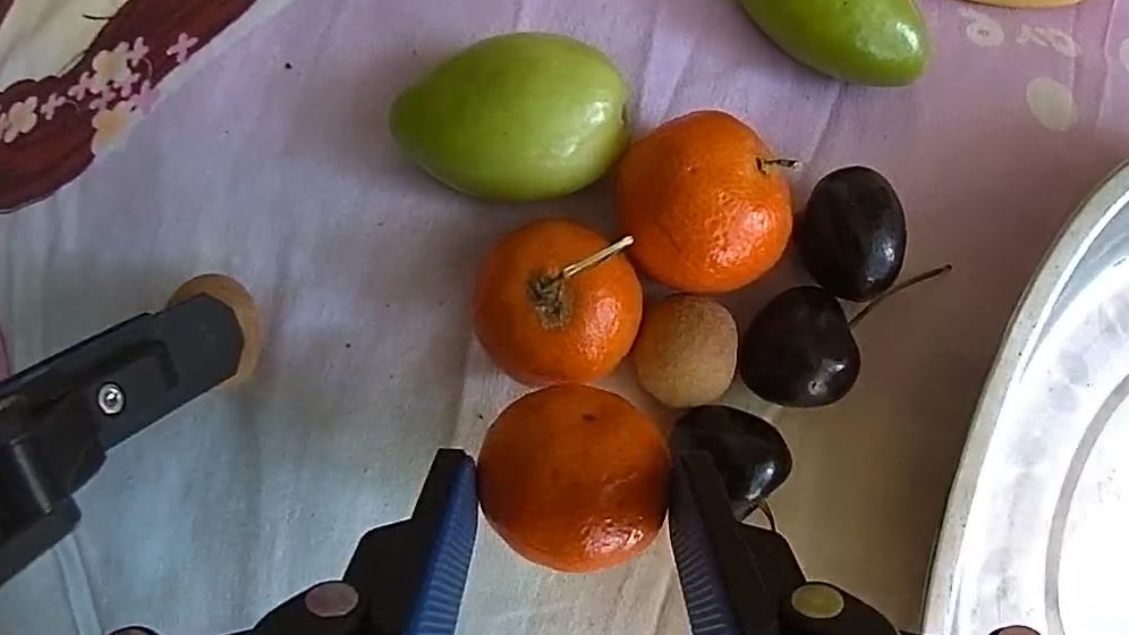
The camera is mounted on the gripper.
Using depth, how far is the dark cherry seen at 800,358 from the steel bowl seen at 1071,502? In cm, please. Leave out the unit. 10.5
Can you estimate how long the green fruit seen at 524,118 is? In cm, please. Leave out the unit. 5.4
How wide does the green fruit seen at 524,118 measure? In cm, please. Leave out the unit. 3.7
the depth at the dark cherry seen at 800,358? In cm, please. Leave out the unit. 15.1
